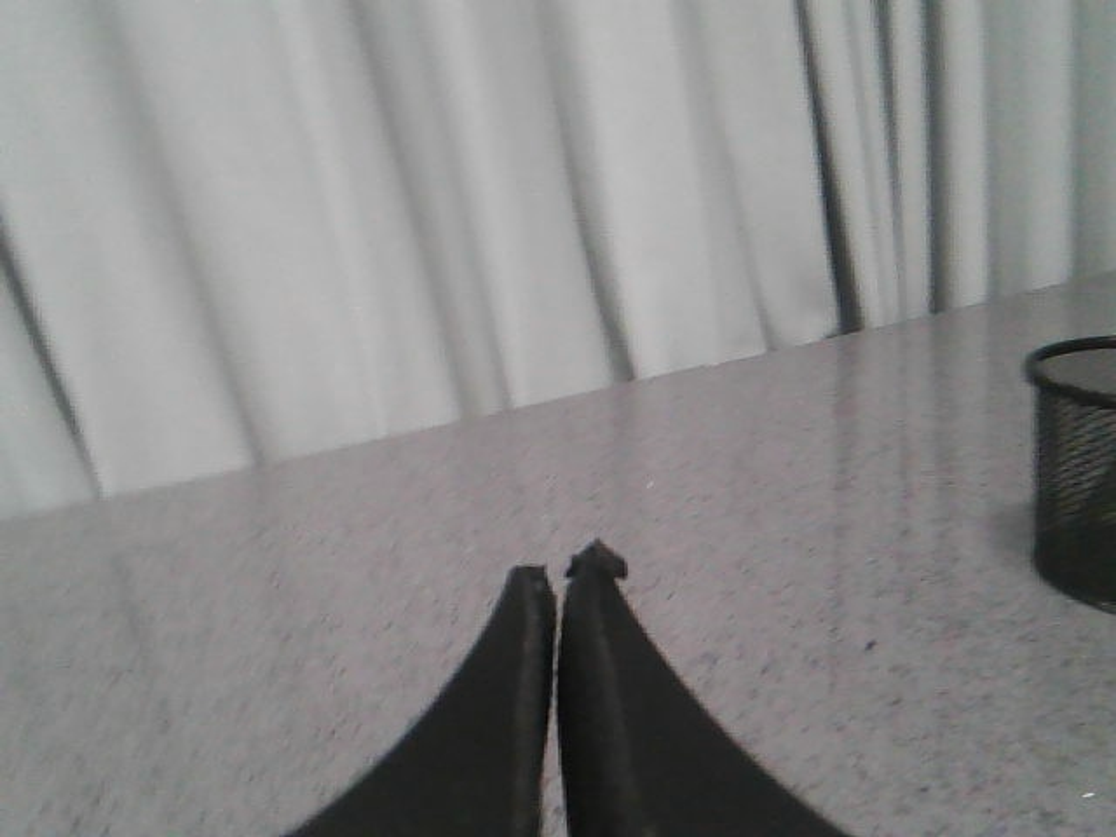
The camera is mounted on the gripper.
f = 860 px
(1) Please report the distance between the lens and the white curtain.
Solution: Approx. 0.619 m
